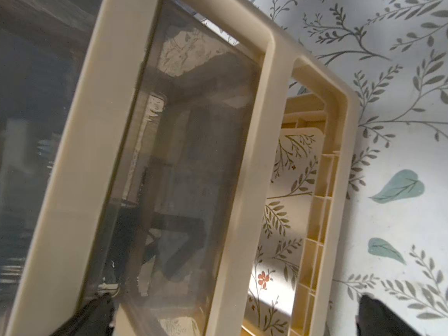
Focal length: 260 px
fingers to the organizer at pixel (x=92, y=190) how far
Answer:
Approx. 65 mm.
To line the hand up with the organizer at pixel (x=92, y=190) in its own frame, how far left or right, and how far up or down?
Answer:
Left 49 mm, up 42 mm.
